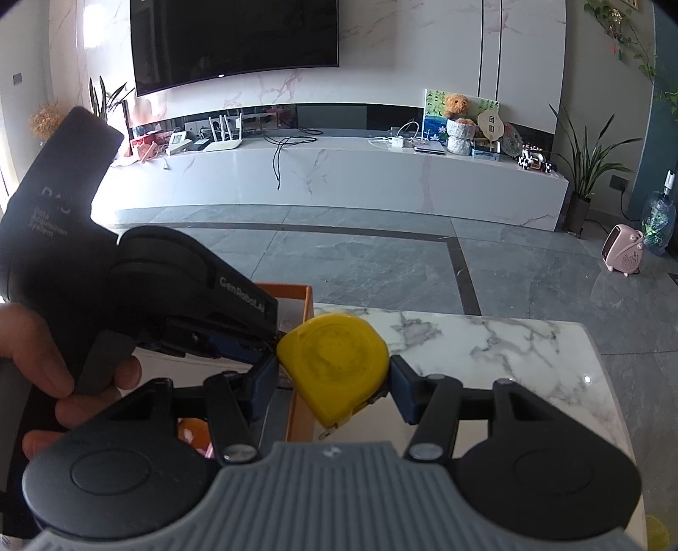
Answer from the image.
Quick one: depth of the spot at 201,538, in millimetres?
33 millimeters.

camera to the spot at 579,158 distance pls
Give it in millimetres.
1186 millimeters.

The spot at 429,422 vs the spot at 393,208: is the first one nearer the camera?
Yes.

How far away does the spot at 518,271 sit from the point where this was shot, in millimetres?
1136 millimeters.

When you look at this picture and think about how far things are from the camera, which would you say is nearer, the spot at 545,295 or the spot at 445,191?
The spot at 545,295.

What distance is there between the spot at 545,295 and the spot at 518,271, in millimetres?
159 millimeters.

